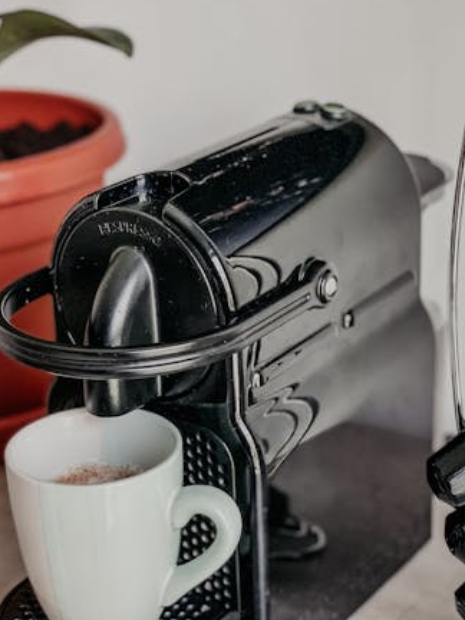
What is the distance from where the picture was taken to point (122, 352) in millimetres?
518

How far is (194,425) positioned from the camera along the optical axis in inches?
22.8

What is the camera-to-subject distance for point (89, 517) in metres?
0.54

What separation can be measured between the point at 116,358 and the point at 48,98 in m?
0.46

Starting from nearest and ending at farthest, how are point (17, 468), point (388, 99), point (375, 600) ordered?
1. point (17, 468)
2. point (375, 600)
3. point (388, 99)

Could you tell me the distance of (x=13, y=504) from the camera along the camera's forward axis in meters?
0.57

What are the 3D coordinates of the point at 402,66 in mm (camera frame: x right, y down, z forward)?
(104, -148, 807)

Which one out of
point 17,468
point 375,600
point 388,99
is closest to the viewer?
point 17,468

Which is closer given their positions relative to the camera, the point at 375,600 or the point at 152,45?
the point at 375,600

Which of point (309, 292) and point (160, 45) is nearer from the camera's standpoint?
point (309, 292)

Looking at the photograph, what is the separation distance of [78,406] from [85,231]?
9 centimetres

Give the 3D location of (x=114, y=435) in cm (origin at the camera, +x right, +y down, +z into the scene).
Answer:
(-5, 6, 60)

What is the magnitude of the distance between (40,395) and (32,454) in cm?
26

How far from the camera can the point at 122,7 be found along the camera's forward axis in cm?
94

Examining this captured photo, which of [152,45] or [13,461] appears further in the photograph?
[152,45]

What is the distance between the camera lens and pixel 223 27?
89 centimetres

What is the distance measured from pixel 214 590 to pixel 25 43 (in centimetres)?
35

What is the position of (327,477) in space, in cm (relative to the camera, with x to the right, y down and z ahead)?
(5, 8, 65)

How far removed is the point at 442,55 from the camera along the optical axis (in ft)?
2.57

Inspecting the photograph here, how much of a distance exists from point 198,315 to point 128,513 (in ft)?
0.29

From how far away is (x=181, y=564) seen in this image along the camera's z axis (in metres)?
0.59

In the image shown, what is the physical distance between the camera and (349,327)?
2.07 feet

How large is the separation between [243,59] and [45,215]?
19 centimetres
